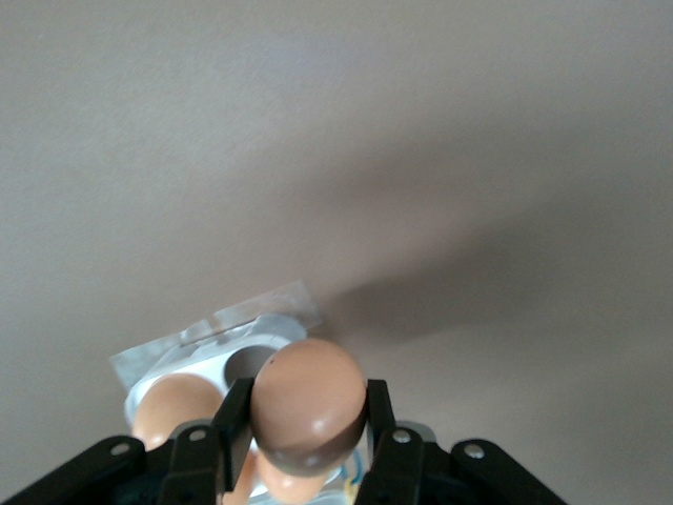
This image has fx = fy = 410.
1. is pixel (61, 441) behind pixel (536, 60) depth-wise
yes
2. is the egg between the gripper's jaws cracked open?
no, it looks whole
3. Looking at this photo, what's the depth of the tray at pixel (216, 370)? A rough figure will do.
0.22 meters
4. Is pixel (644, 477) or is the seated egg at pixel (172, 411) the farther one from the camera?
pixel (644, 477)
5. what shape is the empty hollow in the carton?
it's a rounded cup shape.
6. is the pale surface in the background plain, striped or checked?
plain
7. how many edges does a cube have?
a cube has twelve edges.
